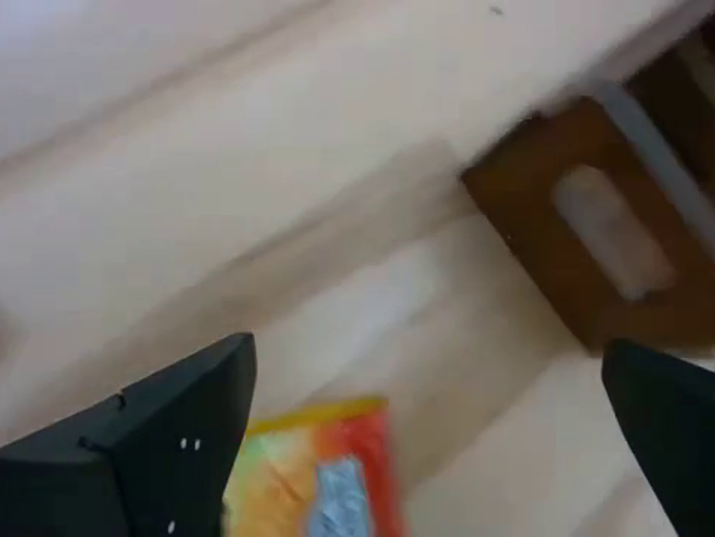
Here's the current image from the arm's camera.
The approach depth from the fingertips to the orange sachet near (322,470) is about 1.4 cm.
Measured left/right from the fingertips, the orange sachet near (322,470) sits 3.1 cm to the left.
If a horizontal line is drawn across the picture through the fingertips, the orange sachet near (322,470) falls below it.
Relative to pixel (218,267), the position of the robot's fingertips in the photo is lower.
